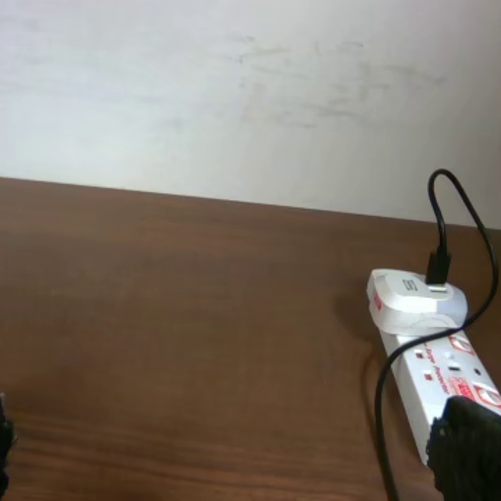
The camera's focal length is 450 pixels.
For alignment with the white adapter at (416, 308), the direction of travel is right.
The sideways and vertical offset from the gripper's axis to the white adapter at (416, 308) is 0.145m to the right and 0.114m down.
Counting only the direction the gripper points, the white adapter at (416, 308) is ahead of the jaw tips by 0.225m.
